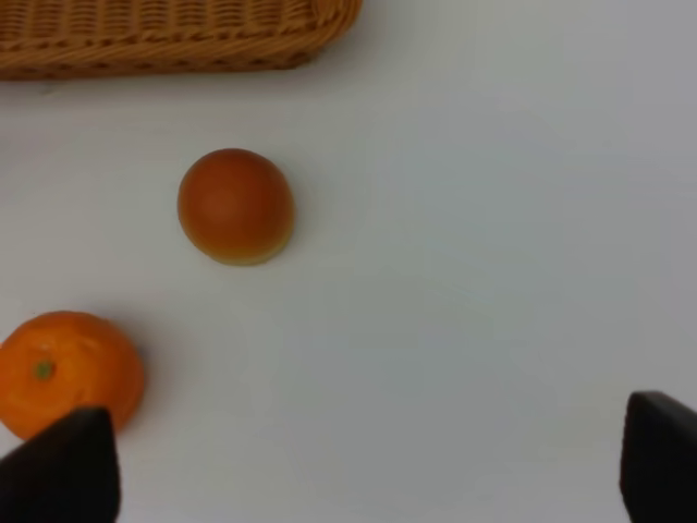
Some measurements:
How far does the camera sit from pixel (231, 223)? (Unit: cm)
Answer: 35.2 cm
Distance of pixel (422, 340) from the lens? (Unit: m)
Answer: 0.374 m
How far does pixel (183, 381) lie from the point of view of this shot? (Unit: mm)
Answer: 373 mm
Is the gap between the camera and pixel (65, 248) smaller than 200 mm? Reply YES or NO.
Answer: NO
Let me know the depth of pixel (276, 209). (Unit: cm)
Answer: 36.5 cm
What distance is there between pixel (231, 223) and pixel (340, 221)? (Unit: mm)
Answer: 75 mm
